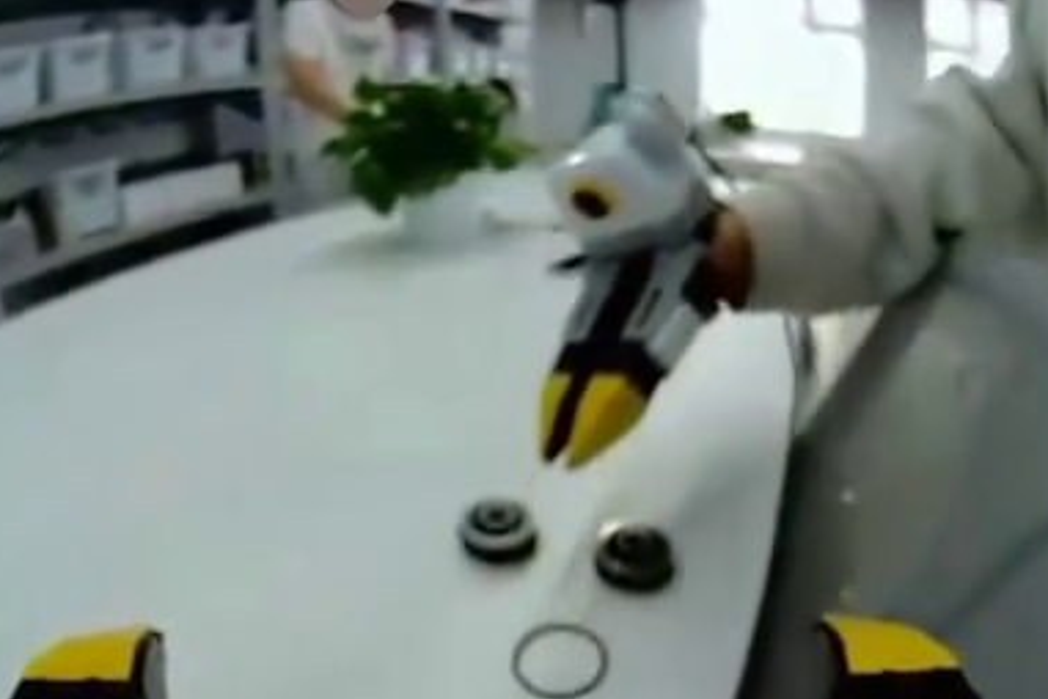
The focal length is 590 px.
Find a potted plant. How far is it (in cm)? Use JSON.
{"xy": [419, 138], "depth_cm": 89.2}
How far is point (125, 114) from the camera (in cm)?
224.4
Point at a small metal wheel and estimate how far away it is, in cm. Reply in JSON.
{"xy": [499, 532], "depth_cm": 30.9}
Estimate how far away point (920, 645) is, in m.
0.08
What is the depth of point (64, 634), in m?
0.24
